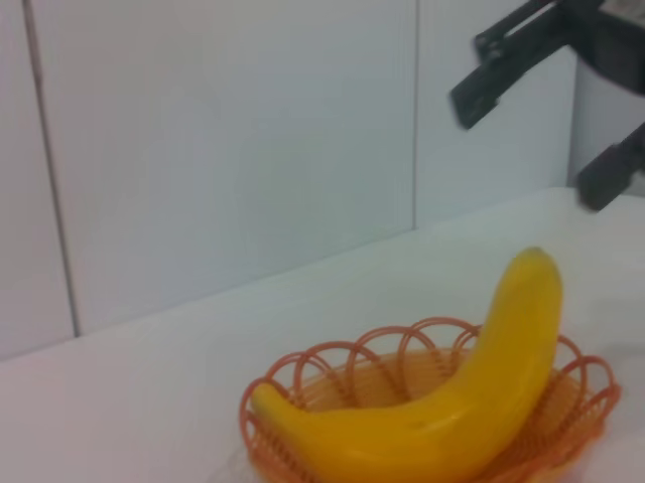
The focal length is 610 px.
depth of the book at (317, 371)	Not in view
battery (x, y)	Not in frame
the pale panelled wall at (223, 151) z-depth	504 millimetres
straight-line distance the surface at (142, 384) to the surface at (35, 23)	237 millimetres
